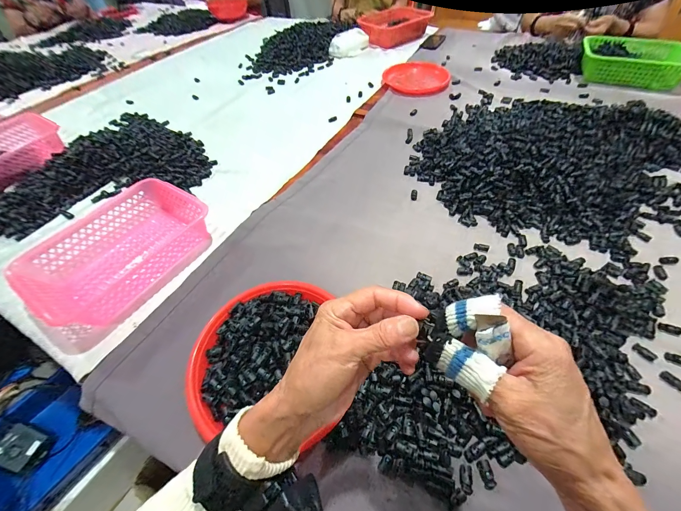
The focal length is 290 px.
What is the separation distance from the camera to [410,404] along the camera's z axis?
0.392m

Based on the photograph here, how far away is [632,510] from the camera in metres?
0.149

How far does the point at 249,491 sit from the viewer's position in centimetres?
21.2

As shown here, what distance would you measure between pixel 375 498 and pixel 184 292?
17.82 inches

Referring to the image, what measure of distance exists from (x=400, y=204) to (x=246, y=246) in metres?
0.352

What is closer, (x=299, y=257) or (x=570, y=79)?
(x=299, y=257)

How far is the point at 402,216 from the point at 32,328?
73.7 centimetres

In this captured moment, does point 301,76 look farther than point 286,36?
No

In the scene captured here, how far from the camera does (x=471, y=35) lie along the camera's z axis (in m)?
1.245

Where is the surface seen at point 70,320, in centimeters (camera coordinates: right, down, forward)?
(-42.4, 10.2, 45.1)

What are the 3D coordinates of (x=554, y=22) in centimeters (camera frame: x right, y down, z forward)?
(84.8, -92.3, 113.6)

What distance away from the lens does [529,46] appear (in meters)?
1.071

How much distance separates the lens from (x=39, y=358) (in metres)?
0.768

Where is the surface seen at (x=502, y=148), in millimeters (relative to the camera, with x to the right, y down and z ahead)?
(378, -249, 669)

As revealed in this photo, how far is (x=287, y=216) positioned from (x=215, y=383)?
347mm

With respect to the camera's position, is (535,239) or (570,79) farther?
(570,79)

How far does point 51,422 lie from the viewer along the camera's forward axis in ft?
2.279

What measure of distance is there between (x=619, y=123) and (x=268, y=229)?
0.859 metres

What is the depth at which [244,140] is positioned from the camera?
2.879ft

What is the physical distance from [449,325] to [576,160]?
682 millimetres

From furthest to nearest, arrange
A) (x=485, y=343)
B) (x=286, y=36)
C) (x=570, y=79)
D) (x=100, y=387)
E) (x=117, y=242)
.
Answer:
(x=286, y=36) → (x=570, y=79) → (x=117, y=242) → (x=100, y=387) → (x=485, y=343)

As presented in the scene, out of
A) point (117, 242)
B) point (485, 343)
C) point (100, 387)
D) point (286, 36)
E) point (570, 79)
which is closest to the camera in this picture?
point (485, 343)

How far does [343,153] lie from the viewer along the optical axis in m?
0.781
